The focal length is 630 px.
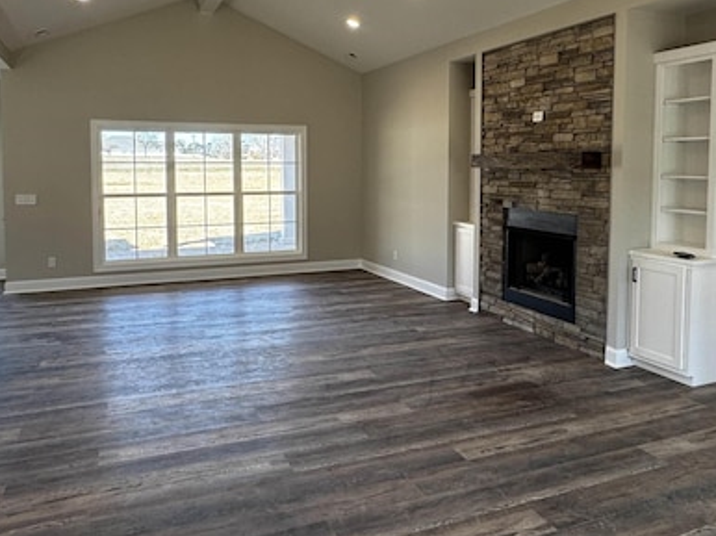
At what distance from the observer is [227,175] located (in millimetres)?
8670

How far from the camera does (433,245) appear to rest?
24.5 ft

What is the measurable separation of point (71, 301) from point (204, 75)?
10.8 ft

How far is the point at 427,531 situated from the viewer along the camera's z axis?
2.78 m

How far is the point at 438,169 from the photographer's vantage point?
7199 mm

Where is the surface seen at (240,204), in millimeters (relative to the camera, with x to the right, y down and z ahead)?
(-1643, -904, 8802)

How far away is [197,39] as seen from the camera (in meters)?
8.09

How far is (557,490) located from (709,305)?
2.17m

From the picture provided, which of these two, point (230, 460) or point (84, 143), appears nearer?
point (230, 460)

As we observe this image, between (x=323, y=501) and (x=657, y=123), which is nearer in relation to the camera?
(x=323, y=501)

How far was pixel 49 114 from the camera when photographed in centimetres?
760

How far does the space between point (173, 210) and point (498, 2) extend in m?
5.09

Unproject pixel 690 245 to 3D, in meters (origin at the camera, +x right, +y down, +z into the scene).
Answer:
(2.58, -0.18, 4.79)

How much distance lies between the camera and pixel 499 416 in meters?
3.96

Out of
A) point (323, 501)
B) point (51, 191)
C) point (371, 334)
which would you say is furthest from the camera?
point (51, 191)

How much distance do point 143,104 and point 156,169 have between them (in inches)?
33.6

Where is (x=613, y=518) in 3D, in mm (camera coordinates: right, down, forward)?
(1117, 1082, 2841)

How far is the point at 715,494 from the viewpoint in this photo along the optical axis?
3.02 meters

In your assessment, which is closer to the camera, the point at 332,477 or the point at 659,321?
the point at 332,477

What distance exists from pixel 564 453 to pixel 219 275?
6.13 meters

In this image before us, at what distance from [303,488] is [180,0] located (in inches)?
267

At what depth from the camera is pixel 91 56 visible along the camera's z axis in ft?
25.1

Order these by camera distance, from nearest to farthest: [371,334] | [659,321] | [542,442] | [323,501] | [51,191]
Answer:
[323,501]
[542,442]
[659,321]
[371,334]
[51,191]
